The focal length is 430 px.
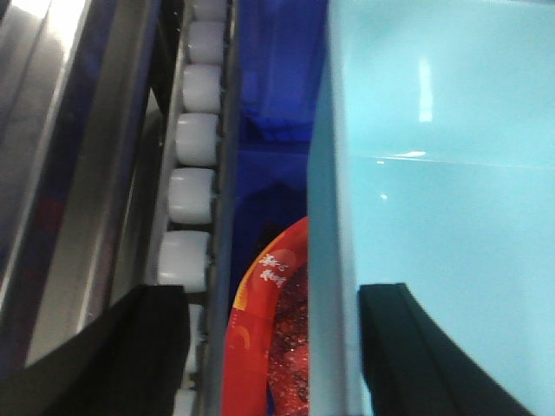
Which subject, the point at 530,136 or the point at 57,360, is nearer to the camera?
the point at 57,360

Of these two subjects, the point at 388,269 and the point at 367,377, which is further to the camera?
the point at 388,269

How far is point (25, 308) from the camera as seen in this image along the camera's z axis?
0.210m

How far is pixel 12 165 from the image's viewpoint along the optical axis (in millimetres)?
223

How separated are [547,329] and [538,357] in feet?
0.048

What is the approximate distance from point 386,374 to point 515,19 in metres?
0.183

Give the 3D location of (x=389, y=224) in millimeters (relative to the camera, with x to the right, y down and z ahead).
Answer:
(68, 20, 236)

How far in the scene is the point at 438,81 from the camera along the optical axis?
0.225 metres

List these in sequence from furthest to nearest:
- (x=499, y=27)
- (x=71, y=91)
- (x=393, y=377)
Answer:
(x=71, y=91), (x=499, y=27), (x=393, y=377)

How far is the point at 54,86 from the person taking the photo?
0.248 meters

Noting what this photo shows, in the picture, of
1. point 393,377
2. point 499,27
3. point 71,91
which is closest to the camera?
point 393,377

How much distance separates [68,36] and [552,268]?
0.994 ft

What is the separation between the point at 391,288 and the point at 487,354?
15.5 centimetres

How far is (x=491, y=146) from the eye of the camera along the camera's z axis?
244mm

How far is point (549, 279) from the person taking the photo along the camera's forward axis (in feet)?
0.740

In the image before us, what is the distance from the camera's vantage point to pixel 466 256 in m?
0.229

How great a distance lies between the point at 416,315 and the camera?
0.301 ft

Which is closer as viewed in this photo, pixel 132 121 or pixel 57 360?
pixel 57 360

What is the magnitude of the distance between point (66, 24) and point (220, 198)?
14.3cm

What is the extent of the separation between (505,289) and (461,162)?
0.073m

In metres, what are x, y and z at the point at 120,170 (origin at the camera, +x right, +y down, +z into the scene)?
(-0.085, -0.011, 0.251)

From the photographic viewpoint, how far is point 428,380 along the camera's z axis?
0.243 ft

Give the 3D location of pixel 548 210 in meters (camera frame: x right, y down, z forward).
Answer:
(0.158, 0.012, 0.242)
